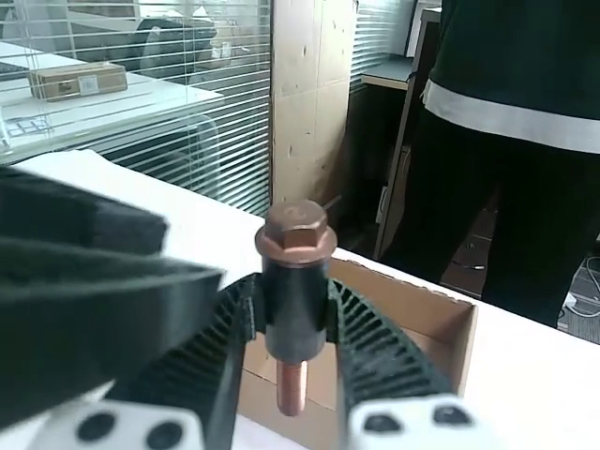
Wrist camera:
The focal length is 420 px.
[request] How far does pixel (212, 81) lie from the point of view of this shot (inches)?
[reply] Roughly 39.8 in.
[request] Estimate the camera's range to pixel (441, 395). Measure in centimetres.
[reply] Roughly 8.2 cm.
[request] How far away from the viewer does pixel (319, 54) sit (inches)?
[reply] Roughly 49.8 in.
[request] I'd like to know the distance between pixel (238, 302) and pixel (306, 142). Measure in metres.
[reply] Roughly 1.266 m.
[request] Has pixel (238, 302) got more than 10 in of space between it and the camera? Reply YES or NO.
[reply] NO.
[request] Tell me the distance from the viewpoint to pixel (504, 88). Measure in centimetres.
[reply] Roughly 68.8 cm.
